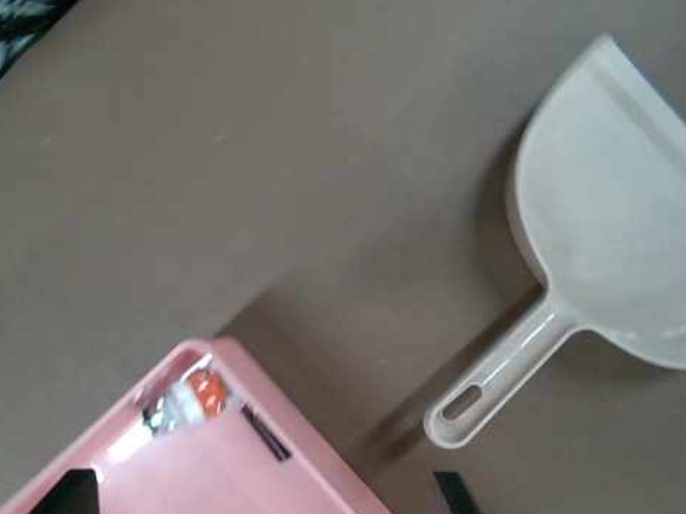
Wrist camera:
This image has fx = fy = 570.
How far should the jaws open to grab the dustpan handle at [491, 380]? 3 centimetres
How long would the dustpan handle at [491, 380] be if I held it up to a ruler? 14 centimetres
